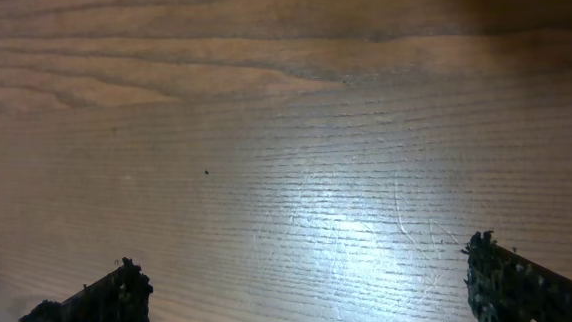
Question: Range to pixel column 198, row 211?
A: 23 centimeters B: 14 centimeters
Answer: A

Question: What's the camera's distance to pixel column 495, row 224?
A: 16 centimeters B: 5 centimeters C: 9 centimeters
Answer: A

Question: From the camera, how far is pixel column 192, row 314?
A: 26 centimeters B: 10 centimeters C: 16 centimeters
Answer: A

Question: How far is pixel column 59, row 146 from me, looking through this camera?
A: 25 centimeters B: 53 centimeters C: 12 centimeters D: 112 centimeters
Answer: A

